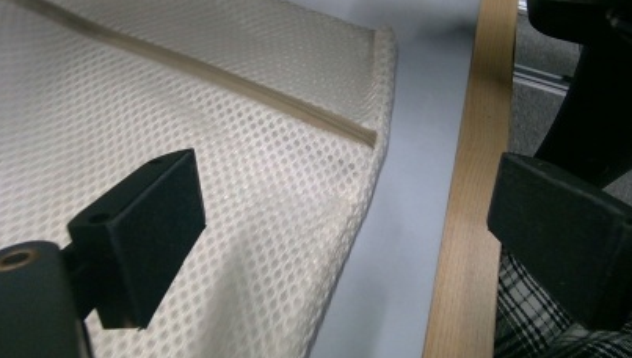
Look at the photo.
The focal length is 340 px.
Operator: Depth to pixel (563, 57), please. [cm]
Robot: 124.2
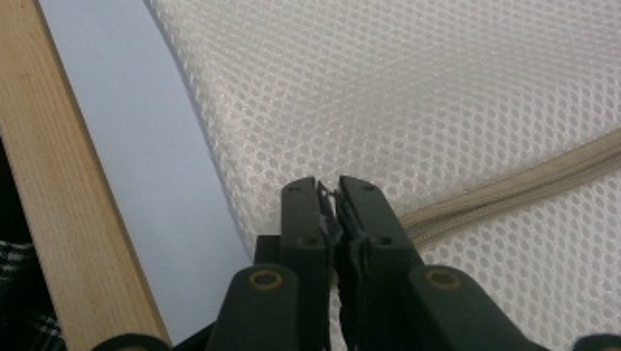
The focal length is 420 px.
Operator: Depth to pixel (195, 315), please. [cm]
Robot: 12.5
